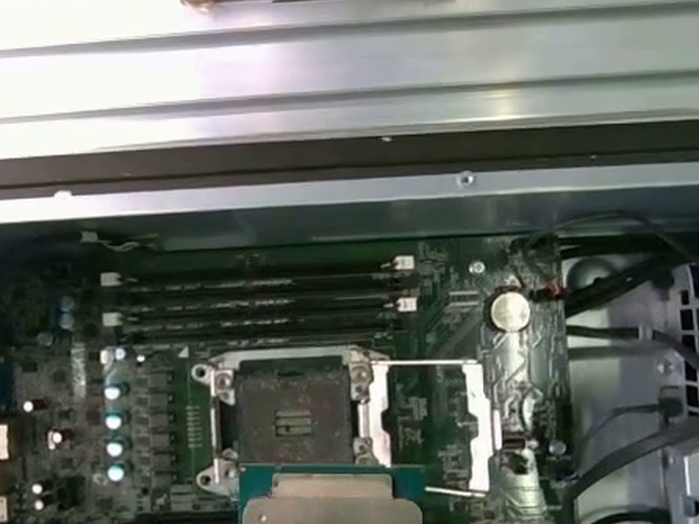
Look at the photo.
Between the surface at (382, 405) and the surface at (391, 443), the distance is 0.019 m.
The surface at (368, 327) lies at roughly 0.323 m from the camera.
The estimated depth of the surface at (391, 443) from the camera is 0.308 m.
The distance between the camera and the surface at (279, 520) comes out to 0.142 m.
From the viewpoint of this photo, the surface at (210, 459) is 0.312 m away.
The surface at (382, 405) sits 0.309 m from the camera.
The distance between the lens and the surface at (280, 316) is 0.322 m.
